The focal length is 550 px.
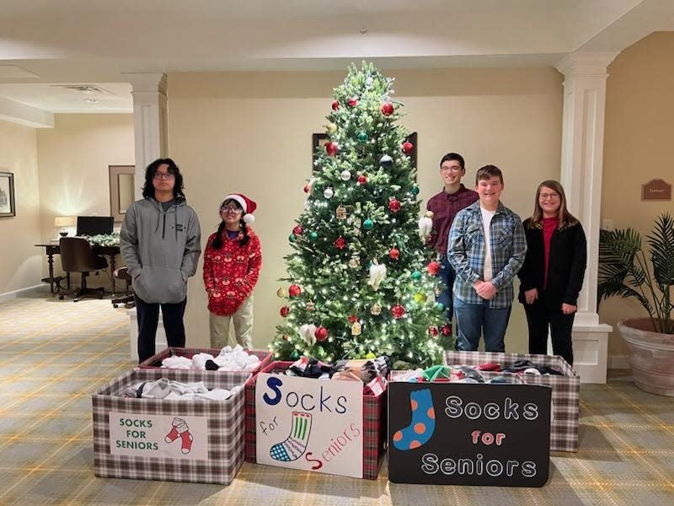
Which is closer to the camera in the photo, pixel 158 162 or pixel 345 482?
pixel 345 482

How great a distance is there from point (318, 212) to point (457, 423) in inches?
60.6

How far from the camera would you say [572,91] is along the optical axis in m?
3.74

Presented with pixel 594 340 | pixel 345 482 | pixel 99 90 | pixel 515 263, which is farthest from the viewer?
pixel 99 90

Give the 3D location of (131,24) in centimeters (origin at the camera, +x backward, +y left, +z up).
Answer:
(-376, 140, 156)

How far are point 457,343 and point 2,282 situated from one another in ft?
20.5

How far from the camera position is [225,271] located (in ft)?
10.9

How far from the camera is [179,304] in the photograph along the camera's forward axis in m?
3.25

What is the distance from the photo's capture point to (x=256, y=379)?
2.45m

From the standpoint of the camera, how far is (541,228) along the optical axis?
3180 millimetres

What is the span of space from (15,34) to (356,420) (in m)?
3.49

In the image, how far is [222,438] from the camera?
90.7 inches

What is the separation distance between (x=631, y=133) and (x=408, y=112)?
1595 millimetres

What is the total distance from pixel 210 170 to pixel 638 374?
3346 mm

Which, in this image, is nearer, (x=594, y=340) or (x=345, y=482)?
(x=345, y=482)

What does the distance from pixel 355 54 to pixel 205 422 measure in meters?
2.58

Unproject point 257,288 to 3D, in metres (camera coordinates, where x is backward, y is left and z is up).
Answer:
(-4.32, 0.63, -0.28)

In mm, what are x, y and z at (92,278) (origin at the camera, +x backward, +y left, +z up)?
(-7785, 3466, -364)

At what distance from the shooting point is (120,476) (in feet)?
7.90

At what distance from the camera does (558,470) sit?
8.21ft

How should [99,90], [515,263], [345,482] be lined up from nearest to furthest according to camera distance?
[345,482] → [515,263] → [99,90]

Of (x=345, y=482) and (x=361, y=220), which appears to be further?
(x=361, y=220)

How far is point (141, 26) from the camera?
376cm
